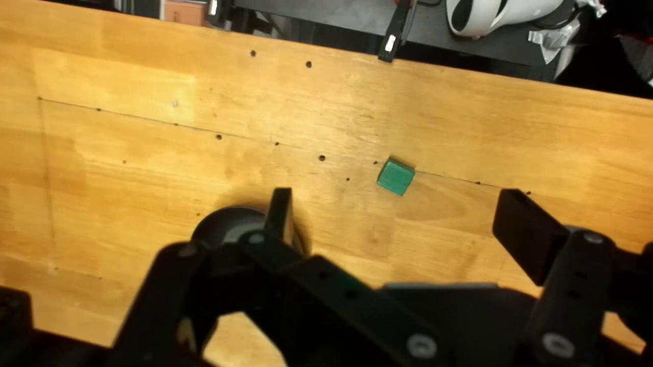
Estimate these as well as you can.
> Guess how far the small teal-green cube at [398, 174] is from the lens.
Estimated at 502 millimetres.
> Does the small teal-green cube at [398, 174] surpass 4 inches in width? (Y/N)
N
